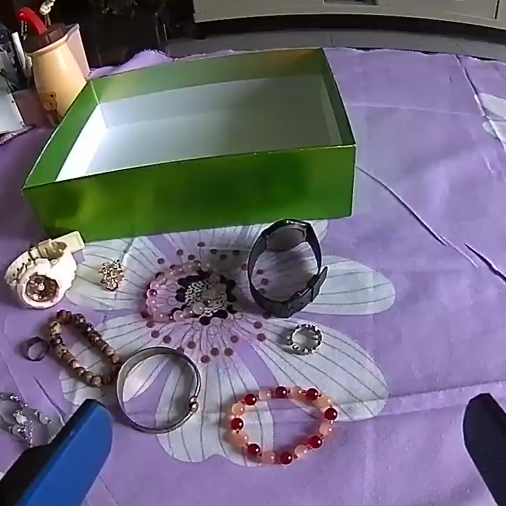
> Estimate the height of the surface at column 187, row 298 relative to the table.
0.000 m
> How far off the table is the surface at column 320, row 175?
0.049 m
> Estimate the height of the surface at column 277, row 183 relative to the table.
0.043 m
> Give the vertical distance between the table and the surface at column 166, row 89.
0.043 m
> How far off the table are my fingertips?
0.121 m
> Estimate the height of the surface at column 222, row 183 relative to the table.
0.049 m
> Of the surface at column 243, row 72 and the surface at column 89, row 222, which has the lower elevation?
the surface at column 89, row 222
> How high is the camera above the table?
0.246 m
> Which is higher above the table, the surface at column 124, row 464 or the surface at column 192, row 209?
the surface at column 192, row 209
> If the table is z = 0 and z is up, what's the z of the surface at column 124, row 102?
0.036 m
